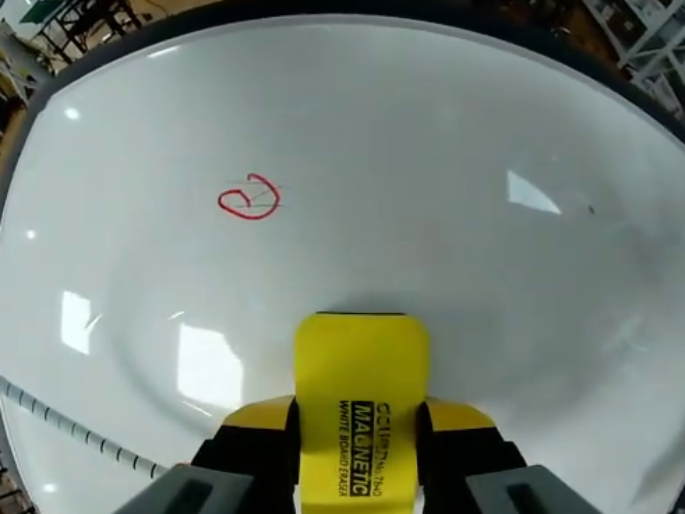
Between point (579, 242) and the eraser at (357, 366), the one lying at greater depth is point (579, 242).
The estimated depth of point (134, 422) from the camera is 0.125 metres.
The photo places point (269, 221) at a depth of 0.141 metres.
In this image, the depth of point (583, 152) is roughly 0.140 metres.
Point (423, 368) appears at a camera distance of 0.095 metres.
